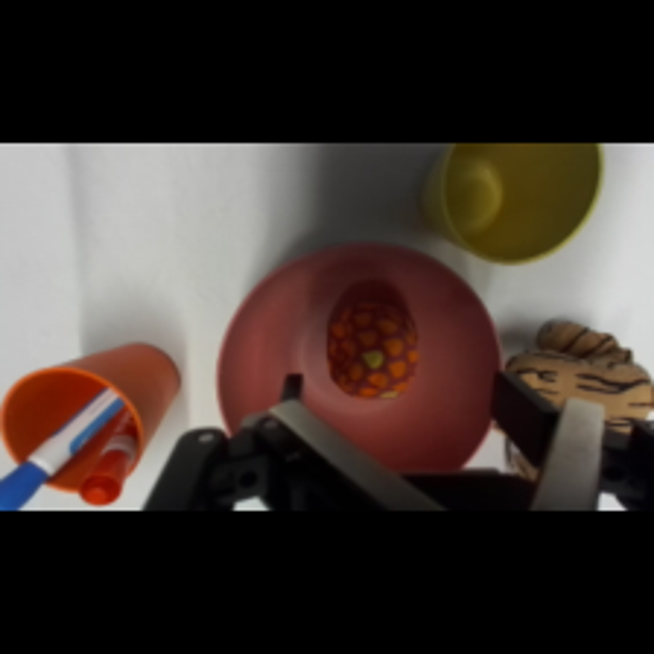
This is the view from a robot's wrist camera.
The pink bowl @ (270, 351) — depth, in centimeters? 25.2 cm
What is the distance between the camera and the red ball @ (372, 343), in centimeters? 22.2 cm
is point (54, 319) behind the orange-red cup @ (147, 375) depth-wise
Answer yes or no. yes
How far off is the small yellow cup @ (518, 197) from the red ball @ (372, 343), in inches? 5.3 in
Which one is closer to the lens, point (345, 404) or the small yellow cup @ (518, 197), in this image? the small yellow cup @ (518, 197)
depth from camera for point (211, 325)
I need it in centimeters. 26.6 cm
